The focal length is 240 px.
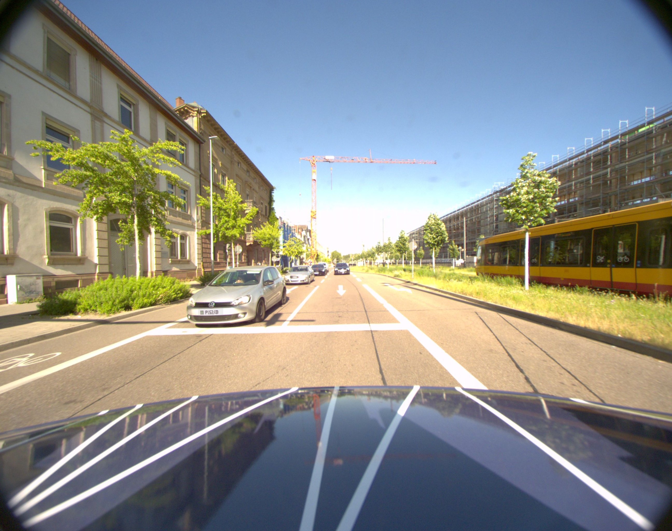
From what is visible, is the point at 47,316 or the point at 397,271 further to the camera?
the point at 397,271

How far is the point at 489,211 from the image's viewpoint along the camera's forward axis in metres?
64.2

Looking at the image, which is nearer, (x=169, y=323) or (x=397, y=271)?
(x=169, y=323)

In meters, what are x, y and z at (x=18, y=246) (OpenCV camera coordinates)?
(-12.12, -0.81, 8.99)

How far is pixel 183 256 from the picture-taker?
61.2 feet

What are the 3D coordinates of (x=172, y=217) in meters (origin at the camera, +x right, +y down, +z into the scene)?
(-11.94, -3.70, 17.13)

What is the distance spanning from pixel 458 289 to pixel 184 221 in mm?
19480

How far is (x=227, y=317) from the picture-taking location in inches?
209

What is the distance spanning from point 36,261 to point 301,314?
11291mm

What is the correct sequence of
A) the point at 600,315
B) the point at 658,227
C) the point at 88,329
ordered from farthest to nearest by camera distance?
the point at 658,227
the point at 88,329
the point at 600,315

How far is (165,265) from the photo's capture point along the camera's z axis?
16376 millimetres

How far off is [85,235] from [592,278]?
74.1ft

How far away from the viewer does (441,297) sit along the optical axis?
9.71m

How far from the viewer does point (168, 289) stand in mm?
9459

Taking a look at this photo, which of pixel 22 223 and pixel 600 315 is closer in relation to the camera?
pixel 600 315

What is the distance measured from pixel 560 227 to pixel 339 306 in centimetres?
1115

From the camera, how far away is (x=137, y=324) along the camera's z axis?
6807 millimetres

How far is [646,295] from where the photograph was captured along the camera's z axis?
796 centimetres

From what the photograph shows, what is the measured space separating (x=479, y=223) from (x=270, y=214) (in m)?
66.4

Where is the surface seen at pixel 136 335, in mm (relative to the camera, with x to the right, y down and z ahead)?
(-4937, 1641, 5798)

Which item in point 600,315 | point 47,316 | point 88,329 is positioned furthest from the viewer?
point 47,316

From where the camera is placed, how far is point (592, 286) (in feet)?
31.5

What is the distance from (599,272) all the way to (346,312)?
404 inches
